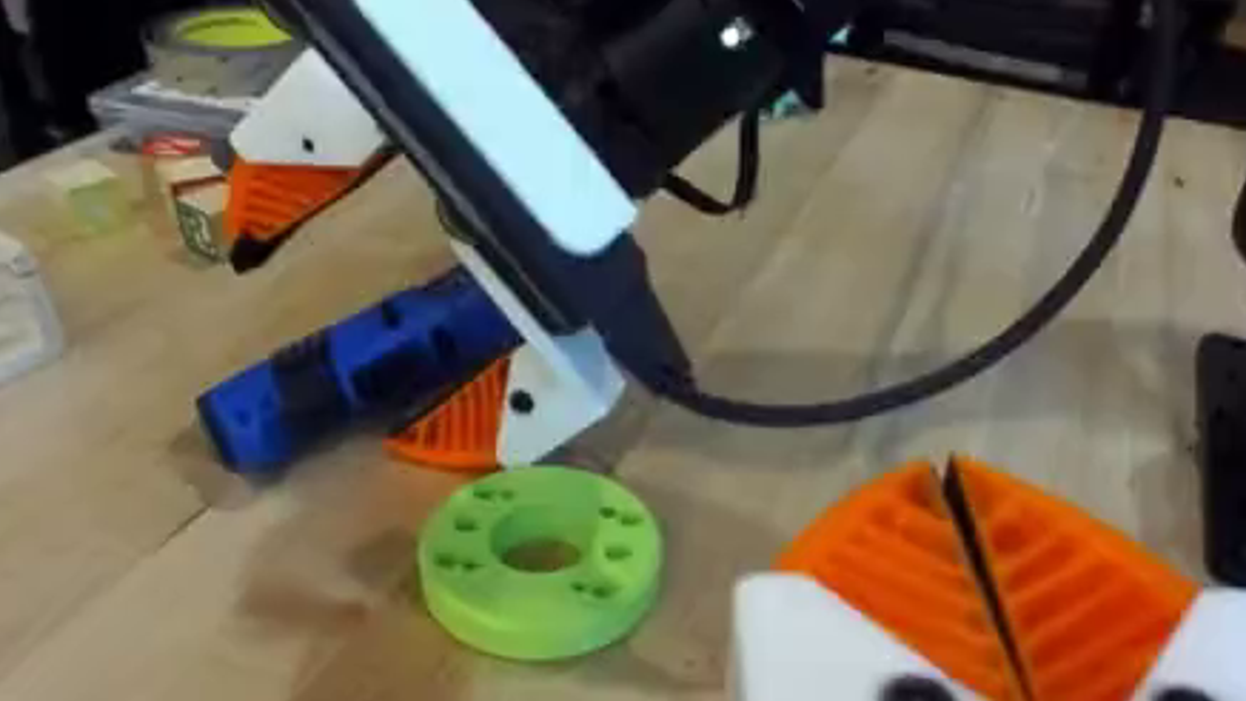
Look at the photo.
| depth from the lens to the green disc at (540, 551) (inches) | 15.6 |
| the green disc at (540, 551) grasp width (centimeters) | 8.5 |
